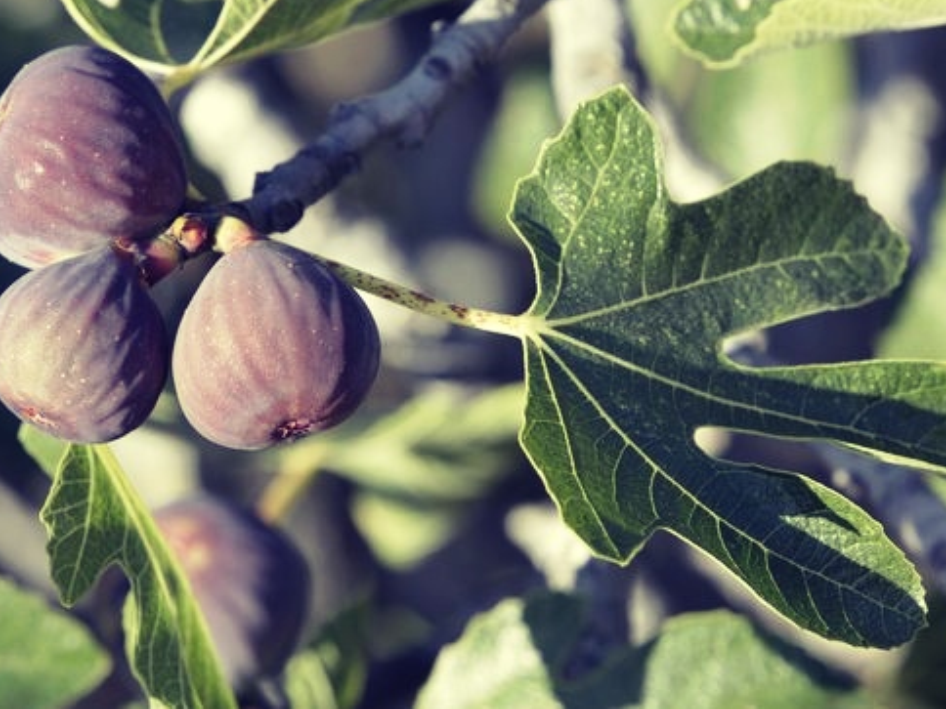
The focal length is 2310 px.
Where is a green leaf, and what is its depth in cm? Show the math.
Position in the image: (685, 381)
Endpoints: (548, 147), (919, 624)
Size in the image = √((919 - 548)² + (624 - 147)²) = 604 px
Actual size ≈ 13.1 cm
Distance from the camera = focal length × actual size / size in the image = 2310 × 13.1 / 604 = 50.1 cm
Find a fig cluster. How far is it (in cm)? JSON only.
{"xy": [94, 278], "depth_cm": 46.6}
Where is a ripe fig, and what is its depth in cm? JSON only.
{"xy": [75, 159], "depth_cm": 47.0}
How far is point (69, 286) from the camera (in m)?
0.464
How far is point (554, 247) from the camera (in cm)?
50.0
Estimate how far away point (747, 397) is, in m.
0.499
